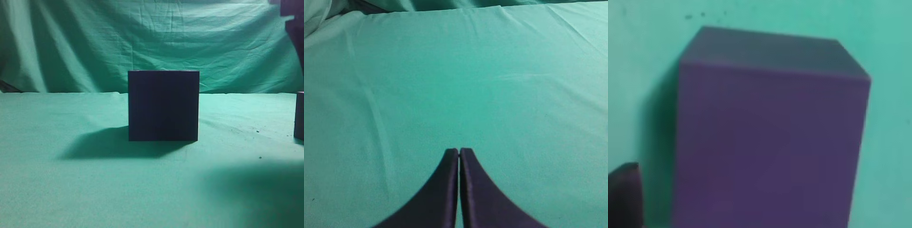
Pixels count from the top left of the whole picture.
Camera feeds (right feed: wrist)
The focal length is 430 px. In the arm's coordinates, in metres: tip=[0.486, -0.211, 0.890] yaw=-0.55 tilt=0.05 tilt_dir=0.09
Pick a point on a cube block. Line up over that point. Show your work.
Cube block: at (764, 152)
Going straight down, the gripper lands at: (787, 151)
Gap right in the picture: about -0.006 m
Gap up in the picture: about 0.000 m
Picture right, in the arm's axes = (cos(yaw), sin(yaw)) = (cos(-0.55), sin(-0.55)) = (0.853, -0.523)
Picture up, in the arm's axes = (-sin(yaw), cos(yaw)) = (0.523, 0.853)
Move = gap right * picture right + gap up * picture up = -0.006 * (0.853, -0.523) + 0.000 * (0.523, 0.853) = (-0.005, 0.003) m
New position = tip + move = (0.486, -0.211) + (-0.005, 0.003) = (0.481, -0.208) m
Distance to move = sqrt((-0.005)^2 + 0.003^2) = 0.006 m
Lined up to begin with (within 0.02 m)? 0.006 < 0.02, so yes
